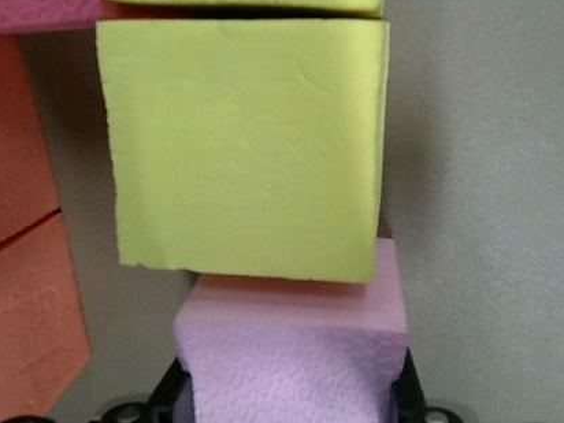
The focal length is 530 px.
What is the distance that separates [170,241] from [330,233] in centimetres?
3.9

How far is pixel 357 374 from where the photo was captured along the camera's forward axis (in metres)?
0.132

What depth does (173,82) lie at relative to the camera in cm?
11.8

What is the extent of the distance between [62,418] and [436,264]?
0.168 m

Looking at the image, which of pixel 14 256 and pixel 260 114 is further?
pixel 14 256

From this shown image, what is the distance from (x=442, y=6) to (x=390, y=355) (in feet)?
0.336

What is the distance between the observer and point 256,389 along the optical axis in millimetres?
137

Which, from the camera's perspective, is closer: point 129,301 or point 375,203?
point 375,203

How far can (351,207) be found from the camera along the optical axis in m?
0.121

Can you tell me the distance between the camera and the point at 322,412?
13.6cm

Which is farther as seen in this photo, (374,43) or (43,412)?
(43,412)

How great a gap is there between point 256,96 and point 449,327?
0.119m

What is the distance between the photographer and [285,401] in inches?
5.38

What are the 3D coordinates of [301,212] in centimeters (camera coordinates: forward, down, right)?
(12.3, 0.0, 0.5)

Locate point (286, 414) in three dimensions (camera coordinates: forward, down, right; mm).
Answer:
(137, 51, 1)

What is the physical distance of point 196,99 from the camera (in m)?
0.118

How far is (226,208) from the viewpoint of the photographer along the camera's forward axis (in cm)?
12.6
